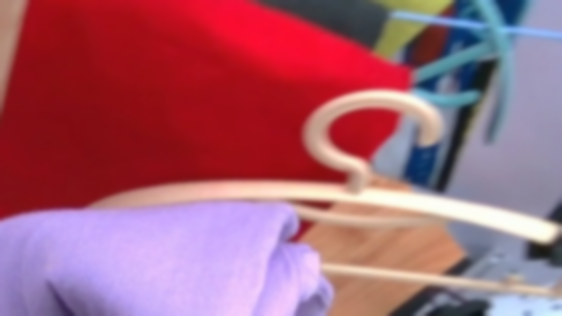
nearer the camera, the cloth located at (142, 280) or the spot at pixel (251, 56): the cloth located at (142, 280)
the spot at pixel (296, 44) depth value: 0.37 meters
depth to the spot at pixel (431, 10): 0.53 meters
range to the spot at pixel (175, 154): 0.39 meters
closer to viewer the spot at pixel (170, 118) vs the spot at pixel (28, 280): the spot at pixel (28, 280)
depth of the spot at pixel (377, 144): 0.38 meters
